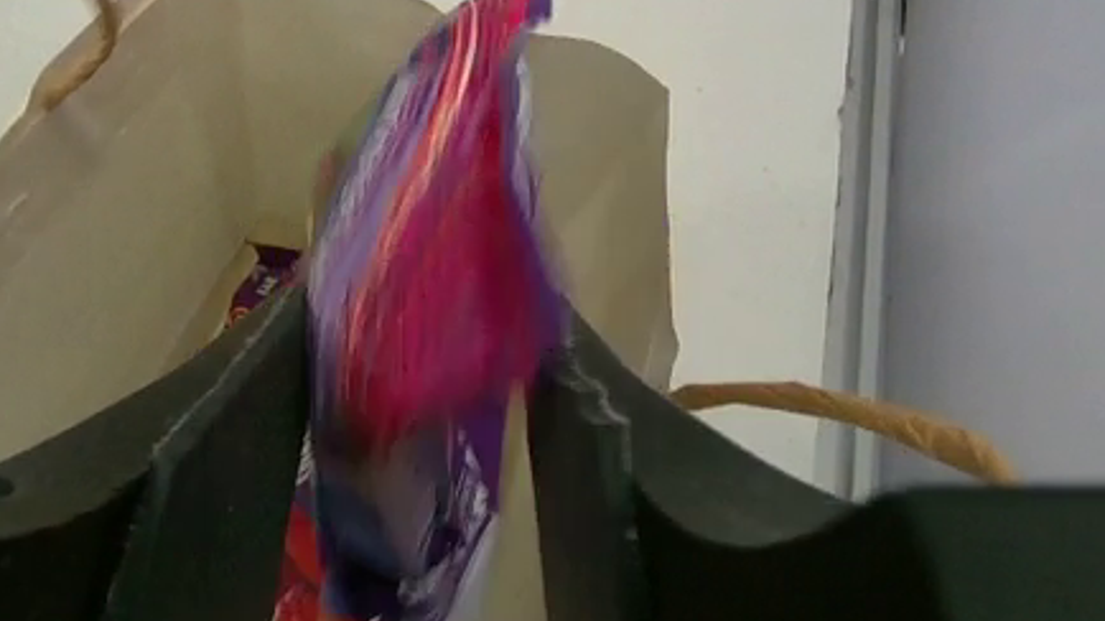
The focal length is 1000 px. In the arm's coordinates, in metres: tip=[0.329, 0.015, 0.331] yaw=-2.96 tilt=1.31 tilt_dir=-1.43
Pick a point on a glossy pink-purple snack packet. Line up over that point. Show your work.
Glossy pink-purple snack packet: at (436, 215)
Where the gripper would land: (417, 311)
Offset right in the picture ~ 0.000 m
Offset up in the picture ~ 0.005 m
Picture right, in the arm's axes = (cos(yaw), sin(yaw)) = (cos(-2.96), sin(-2.96)) = (-0.984, -0.181)
Picture up, in the arm's axes = (-sin(yaw), cos(yaw)) = (0.181, -0.984)
Move = offset right * picture right + offset up * picture up = 0.000 * (-0.984, -0.181) + 0.005 * (0.181, -0.984) = (0.001, -0.005) m
New position = tip + move = (0.329, 0.015) + (0.001, -0.005) = (0.330, 0.010) m
Length of the move = sqrt(0.001**2 + (-0.005)**2) = 0.005 m
Lined up already (within 0.02 m)? 0.005 < 0.02, so yes
